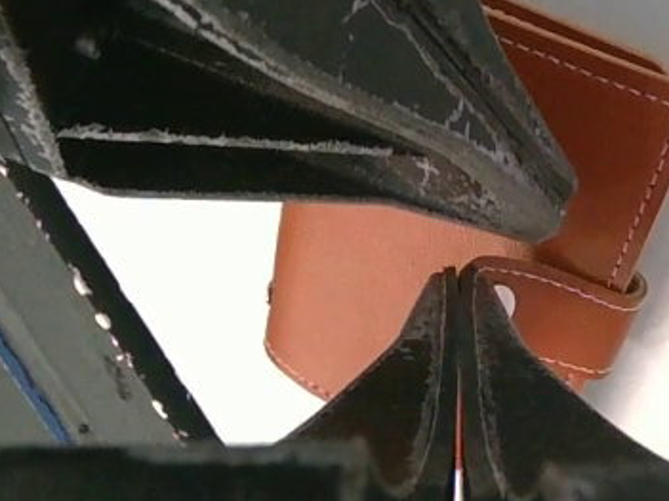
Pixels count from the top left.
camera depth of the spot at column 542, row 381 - 9.1 centimetres
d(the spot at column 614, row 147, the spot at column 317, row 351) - 8.1 centimetres
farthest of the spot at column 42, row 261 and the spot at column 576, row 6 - The spot at column 42, row 261
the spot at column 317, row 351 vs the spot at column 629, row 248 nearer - The spot at column 629, row 248
